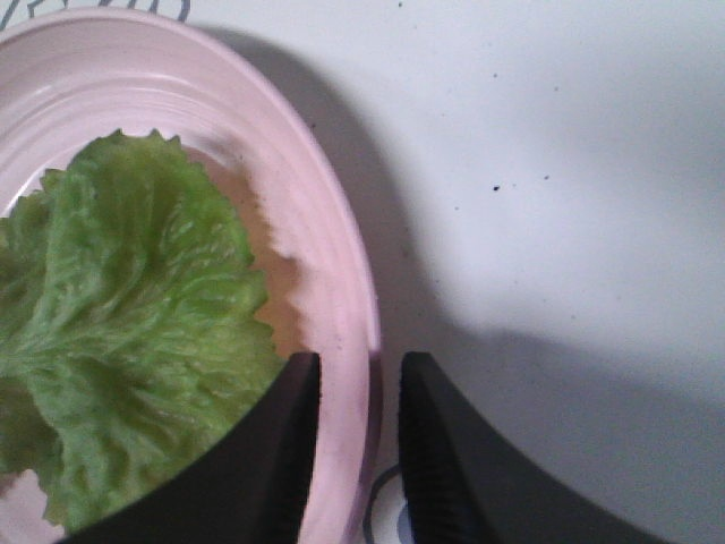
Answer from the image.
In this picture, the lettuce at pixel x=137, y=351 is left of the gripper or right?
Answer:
left
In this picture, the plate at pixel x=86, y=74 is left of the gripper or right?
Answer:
left
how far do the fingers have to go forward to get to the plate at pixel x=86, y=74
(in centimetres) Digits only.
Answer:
8.4
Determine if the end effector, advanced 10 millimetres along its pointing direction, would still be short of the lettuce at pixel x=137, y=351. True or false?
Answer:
true
